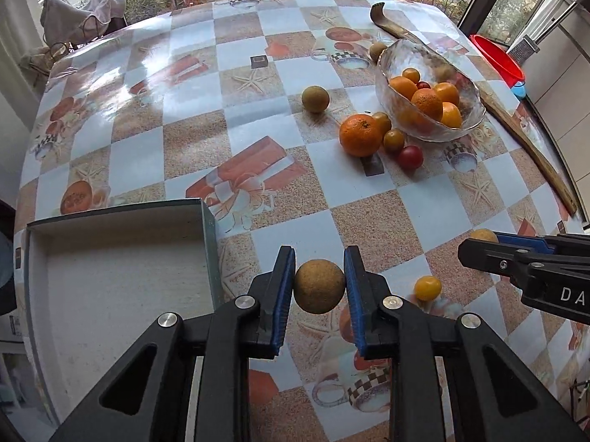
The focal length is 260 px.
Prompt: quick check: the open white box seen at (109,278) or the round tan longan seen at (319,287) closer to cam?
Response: the round tan longan

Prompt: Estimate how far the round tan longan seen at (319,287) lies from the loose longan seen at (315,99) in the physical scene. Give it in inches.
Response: 7.1 in

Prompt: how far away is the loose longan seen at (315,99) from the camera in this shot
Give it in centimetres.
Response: 23.3 cm

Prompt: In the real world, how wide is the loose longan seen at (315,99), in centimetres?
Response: 2.8 cm

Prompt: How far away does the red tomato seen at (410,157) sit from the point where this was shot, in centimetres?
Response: 22.4 cm

